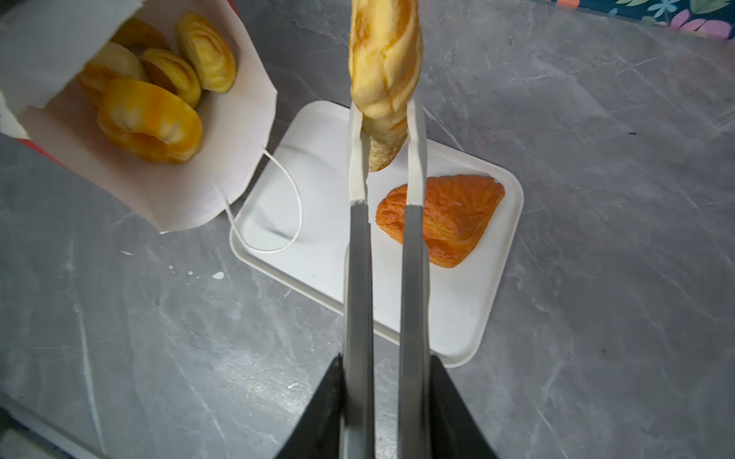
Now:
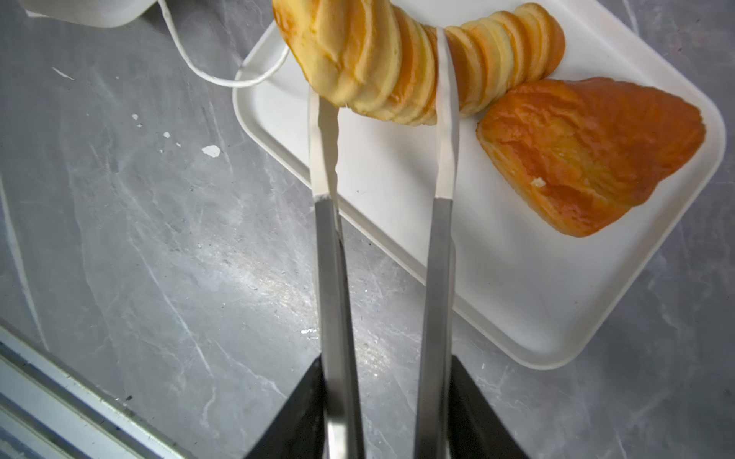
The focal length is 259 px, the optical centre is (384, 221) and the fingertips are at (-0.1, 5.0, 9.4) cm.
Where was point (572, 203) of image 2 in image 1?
[435, 248]
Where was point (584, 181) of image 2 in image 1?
[438, 233]
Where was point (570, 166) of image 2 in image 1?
[429, 227]
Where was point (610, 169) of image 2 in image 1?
[443, 224]
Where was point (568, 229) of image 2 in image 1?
[442, 263]
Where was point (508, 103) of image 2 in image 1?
[384, 203]
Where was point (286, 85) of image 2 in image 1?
[268, 227]
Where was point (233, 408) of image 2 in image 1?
out of view
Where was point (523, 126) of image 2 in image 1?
[395, 213]
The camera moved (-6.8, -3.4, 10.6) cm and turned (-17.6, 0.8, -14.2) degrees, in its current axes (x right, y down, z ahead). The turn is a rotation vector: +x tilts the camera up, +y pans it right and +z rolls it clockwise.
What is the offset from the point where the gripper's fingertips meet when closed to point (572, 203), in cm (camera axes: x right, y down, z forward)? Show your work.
In image 1: (435, 248)
Lens distortion: small
Corrected for the turn = (435, 248) rotated by (17.6, -0.8, 14.2) degrees = (433, 180)
Shift in x = 433 − 572 = -139 px
Pixels from centre = 433 − 384 = 49 px
Depth = (focal length × move right − pixels from centre × move ahead) ÷ shift = (259 × (-6.8) − 49 × 10.6) ÷ (-139) = (-1761.2 − 519.4) ÷ (-139) = -2280.6 ÷ (-139) = 16.4 cm
Right of the camera = (x − centre x) × depth ÷ focal length = (572 − 384) × 16.4 ÷ 259 = 11.9 cm
Down from the camera = (y − centre y) × depth ÷ focal length = (203 − 221) × 16.4 ÷ 259 = -1.1 cm
Offset = (right, down, depth) − fingertips = (11.9, -1.1, 16.4) − (-0.1, 5.0, 9.4) = (12.0, -6.1, 7.0) cm
Between the fingers? no
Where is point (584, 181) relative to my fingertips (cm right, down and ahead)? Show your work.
In image 1: (438, 233)
Lens distortion: small
Corrected for the turn = (438, 233) rotated by (17.6, -0.8, 14.2) degrees = (441, 166)
Shift in x = 441 − 584 = -143 px
Pixels from centre = 441 − 384 = 57 px
Depth = (focal length × move right − pixels from centre × move ahead) ÷ shift = (259 × (-6.8) − 57 × 10.6) ÷ (-143) = (-1761.2 − 604.2) ÷ (-143) = -2365.4 ÷ (-143) = 16.5 cm
Right of the camera ≈ 12.7 cm
Down from the camera ≈ -2.4 cm
Offset = (right, down, depth) − fingertips = (12.7, -2.4, 16.5) − (-0.1, 5.0, 9.4) = (12.8, -7.4, 7.1) cm
Between the fingers? no
